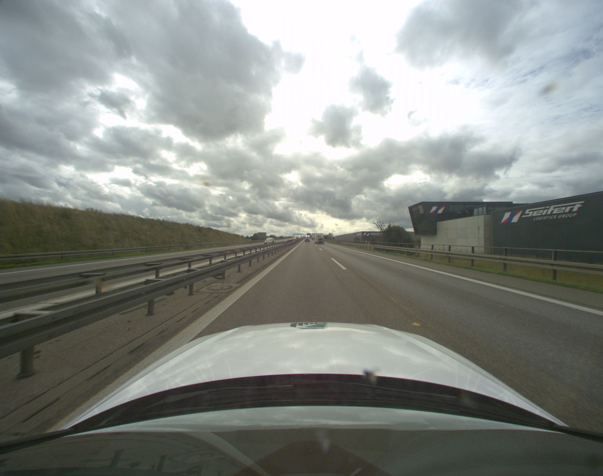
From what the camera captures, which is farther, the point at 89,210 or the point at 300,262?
the point at 89,210

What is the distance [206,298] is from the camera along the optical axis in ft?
19.1

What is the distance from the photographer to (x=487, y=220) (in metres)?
78.8

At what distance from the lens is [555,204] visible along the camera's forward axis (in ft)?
183

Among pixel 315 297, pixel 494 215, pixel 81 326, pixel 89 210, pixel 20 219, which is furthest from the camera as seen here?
pixel 494 215

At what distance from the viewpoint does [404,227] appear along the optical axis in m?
31.3

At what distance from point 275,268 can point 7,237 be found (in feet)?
81.2

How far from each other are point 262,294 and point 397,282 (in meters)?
4.46

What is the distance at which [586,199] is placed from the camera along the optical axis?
49573 millimetres

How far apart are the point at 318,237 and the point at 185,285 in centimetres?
5034

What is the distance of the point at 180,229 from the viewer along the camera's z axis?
50.4 metres

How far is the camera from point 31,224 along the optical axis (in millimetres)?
21768

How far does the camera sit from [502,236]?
71.6 m

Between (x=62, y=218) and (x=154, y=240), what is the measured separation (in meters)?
11.0

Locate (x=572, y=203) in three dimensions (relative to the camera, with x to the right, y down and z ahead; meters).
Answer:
(61.72, -7.60, 52.24)

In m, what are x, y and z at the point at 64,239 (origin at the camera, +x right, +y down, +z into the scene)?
(-24.40, 0.29, 22.80)

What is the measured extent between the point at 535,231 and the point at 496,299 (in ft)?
264

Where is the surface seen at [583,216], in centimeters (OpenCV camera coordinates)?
(6167, -453, 5018)

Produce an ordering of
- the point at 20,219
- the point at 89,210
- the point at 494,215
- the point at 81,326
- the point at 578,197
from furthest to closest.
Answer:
the point at 494,215, the point at 578,197, the point at 89,210, the point at 20,219, the point at 81,326

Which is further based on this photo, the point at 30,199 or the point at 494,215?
the point at 494,215

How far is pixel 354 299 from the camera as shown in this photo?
5.61 metres

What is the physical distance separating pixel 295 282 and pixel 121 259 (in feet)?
55.7

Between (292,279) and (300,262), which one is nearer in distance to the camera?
(292,279)
